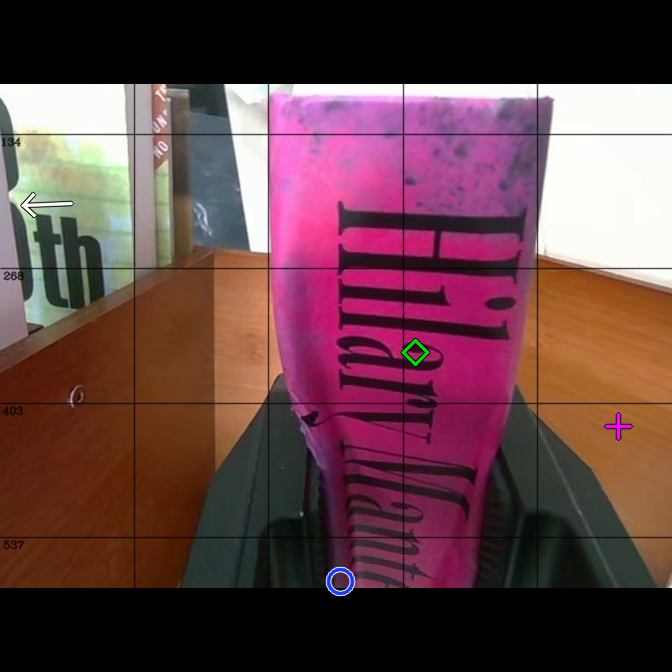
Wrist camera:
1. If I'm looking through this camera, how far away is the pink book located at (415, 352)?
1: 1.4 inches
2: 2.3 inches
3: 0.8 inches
2
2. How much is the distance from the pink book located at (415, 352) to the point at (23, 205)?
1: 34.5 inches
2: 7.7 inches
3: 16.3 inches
2
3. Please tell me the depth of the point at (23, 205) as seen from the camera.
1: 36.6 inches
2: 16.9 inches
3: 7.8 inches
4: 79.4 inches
3
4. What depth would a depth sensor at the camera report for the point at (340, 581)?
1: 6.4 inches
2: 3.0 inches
2
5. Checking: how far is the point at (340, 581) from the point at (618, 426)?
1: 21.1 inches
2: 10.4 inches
2
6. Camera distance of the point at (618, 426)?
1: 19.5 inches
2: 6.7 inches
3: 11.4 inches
3
